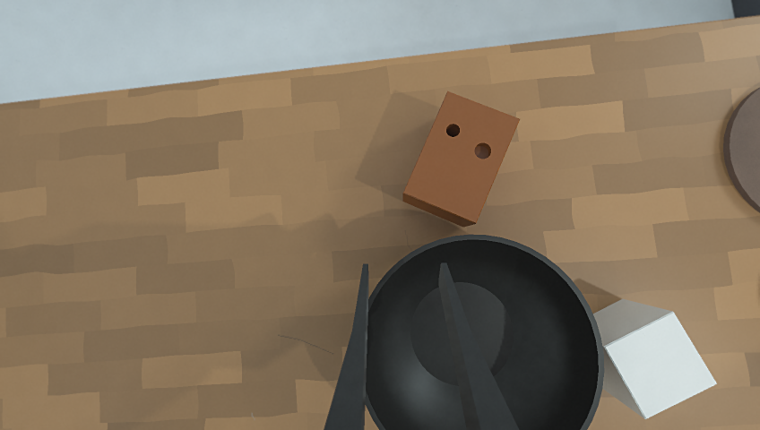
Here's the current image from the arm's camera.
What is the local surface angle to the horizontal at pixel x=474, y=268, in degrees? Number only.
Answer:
42
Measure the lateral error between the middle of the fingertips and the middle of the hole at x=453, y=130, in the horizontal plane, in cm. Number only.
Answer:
7.9
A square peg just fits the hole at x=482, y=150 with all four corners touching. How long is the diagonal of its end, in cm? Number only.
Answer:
0.9
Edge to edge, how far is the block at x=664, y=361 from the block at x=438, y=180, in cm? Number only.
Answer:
8.6
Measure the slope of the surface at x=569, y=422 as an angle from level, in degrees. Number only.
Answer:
82
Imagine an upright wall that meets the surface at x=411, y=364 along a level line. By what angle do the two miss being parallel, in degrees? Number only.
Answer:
54
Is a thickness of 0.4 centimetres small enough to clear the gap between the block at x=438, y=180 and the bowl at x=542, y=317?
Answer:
yes
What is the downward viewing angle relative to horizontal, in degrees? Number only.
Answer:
84
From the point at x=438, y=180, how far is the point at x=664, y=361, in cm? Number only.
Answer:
14.0
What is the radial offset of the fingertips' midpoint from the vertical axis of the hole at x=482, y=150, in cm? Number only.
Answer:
7.5
